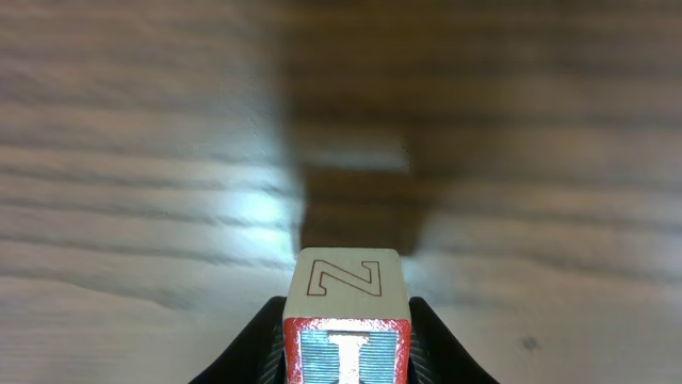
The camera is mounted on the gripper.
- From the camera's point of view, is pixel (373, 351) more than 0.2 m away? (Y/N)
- N
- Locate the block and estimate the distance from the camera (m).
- (346, 280), 0.090 m
